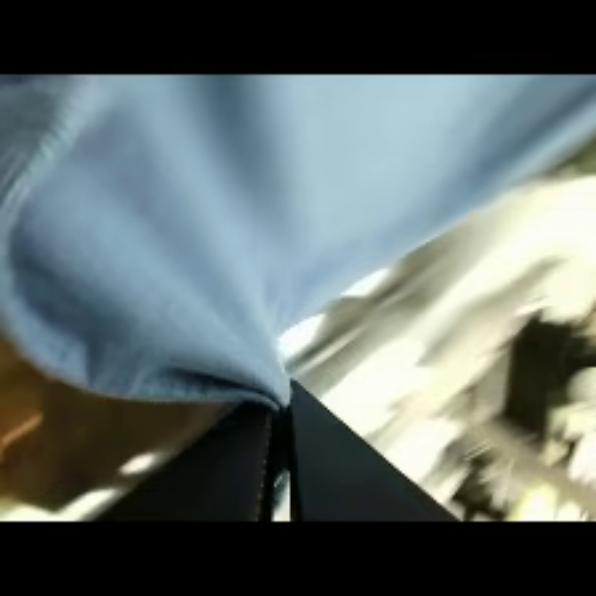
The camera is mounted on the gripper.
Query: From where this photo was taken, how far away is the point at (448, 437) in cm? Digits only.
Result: 69.2
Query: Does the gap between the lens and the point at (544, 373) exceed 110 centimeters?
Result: No.
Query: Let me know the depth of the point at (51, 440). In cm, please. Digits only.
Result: 30.1
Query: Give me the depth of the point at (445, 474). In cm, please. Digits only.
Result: 70.5
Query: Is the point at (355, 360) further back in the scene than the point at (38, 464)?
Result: Yes.
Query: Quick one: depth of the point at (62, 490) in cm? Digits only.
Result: 31.2
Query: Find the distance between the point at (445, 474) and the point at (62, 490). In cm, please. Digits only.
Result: 49.8
